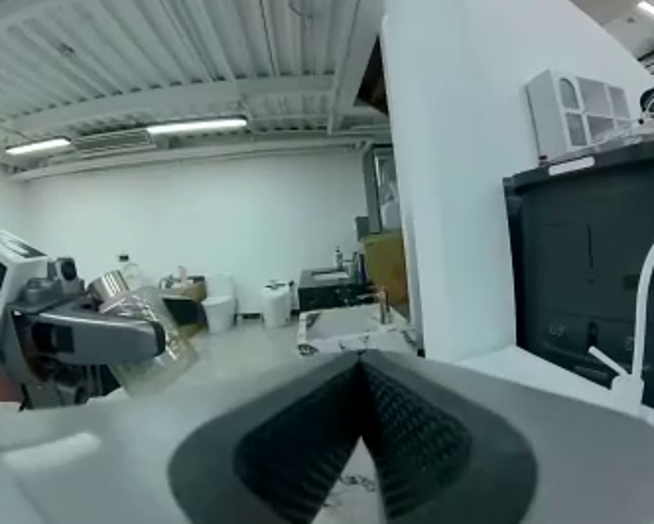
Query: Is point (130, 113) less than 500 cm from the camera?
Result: yes
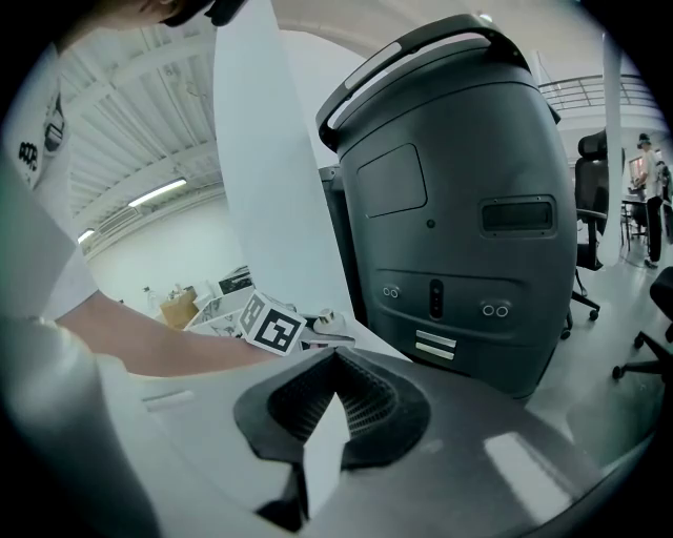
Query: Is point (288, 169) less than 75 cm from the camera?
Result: yes
